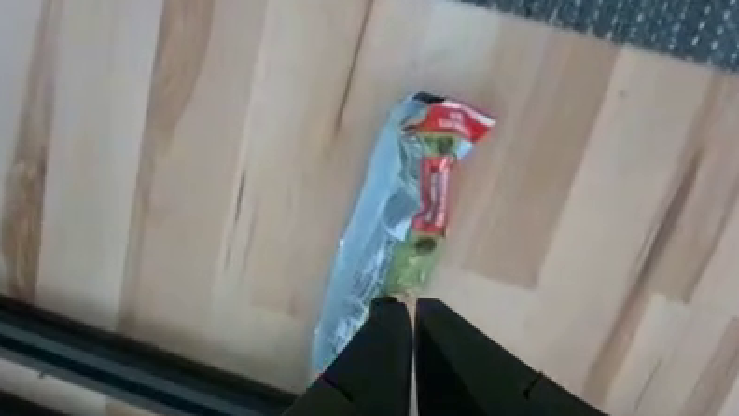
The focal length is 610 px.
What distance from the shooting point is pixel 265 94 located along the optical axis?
0.250 metres

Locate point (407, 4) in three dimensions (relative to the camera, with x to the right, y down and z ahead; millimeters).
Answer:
(14, -77, 232)

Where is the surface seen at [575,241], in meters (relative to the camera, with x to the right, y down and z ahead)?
(0.082, 0.013, 0.241)

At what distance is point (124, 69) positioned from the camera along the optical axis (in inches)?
10.13

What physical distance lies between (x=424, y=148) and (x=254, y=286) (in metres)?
0.107

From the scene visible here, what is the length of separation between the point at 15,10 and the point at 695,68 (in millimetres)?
273

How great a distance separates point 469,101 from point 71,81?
0.170 meters

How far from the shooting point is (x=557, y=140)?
23.4 centimetres

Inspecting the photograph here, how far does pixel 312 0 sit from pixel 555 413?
205 mm

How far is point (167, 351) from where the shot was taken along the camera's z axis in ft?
0.940

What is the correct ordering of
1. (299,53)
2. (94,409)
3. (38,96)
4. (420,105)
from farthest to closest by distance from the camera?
1. (94,409)
2. (38,96)
3. (299,53)
4. (420,105)

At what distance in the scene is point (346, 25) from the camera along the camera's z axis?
0.238 meters

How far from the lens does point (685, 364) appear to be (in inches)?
9.63

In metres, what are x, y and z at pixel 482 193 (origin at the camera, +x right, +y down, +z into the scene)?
(0.045, -0.006, 0.244)

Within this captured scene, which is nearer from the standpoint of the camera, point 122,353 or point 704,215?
point 704,215

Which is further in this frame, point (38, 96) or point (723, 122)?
point (38, 96)

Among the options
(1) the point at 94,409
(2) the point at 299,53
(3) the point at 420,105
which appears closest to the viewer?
(3) the point at 420,105

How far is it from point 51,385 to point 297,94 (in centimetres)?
19.5

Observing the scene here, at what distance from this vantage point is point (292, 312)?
10.65 inches

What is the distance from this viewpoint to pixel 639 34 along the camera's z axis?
22.0 centimetres

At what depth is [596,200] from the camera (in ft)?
0.775

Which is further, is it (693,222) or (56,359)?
(56,359)

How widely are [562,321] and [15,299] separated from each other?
0.258 meters
